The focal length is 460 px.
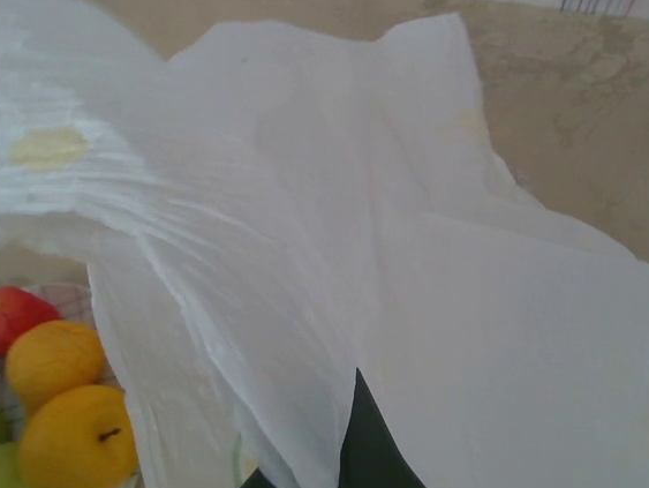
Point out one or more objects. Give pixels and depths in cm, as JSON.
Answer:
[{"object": "sheet", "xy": [425, 308], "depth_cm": 32.4}, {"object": "red apple", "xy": [5, 320], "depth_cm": 36.9}]

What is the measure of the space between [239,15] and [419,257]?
1.241 feet

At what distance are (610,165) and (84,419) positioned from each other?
1.446ft

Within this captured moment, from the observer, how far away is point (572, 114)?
387 millimetres

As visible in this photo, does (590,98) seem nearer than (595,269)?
No

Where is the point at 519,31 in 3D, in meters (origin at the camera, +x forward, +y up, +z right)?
(0.430, 0.206, 0.189)

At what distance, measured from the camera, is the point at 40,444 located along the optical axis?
11.94 inches

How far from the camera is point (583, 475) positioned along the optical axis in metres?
0.27

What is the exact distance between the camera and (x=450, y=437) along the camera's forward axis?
298 mm

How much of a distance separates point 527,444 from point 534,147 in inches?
9.37

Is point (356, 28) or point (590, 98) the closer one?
point (590, 98)

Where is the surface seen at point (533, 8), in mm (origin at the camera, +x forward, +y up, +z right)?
(437, 232, 206)

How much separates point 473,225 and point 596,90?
18.4cm

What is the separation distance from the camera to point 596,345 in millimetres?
294

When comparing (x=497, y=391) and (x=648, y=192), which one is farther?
(x=648, y=192)

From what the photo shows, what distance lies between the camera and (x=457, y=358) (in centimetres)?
31.2

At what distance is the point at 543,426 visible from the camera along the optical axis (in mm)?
286

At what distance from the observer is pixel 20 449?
0.31 meters
